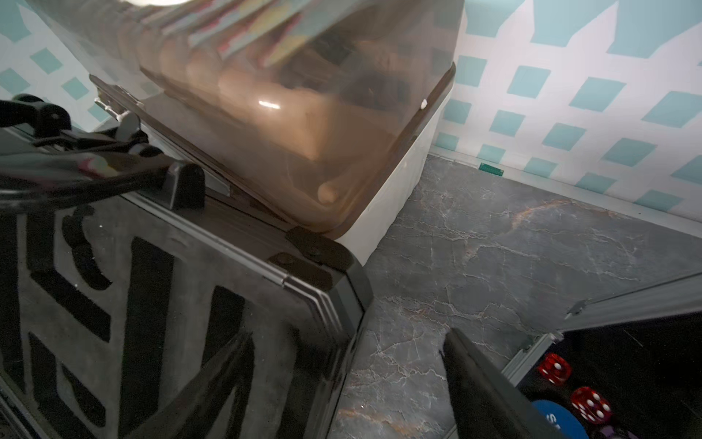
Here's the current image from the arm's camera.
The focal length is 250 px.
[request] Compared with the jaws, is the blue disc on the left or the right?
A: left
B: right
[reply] B
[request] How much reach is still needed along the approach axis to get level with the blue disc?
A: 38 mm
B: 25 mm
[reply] A
